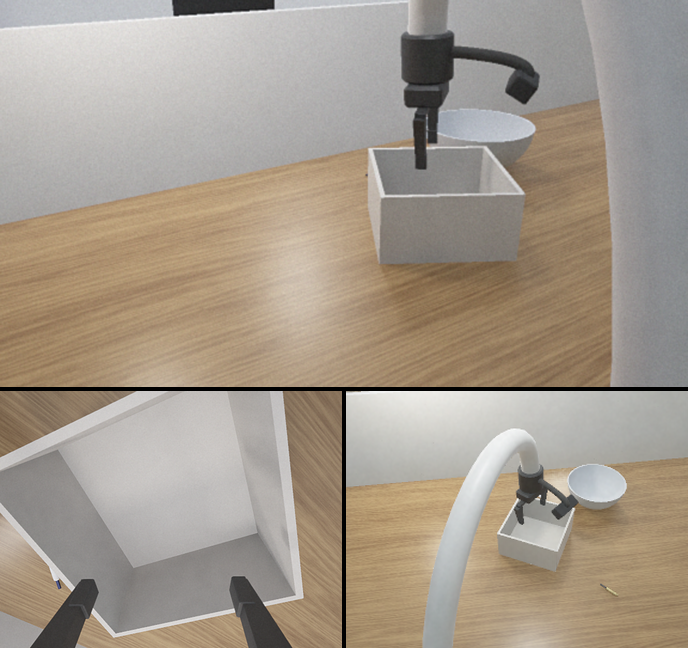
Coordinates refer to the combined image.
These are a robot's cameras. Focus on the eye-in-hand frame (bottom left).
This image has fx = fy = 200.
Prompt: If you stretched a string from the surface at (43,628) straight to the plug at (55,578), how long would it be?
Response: 13.3 cm

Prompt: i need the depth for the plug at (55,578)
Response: 25.8 cm

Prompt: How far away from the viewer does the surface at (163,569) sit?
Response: 22.6 cm

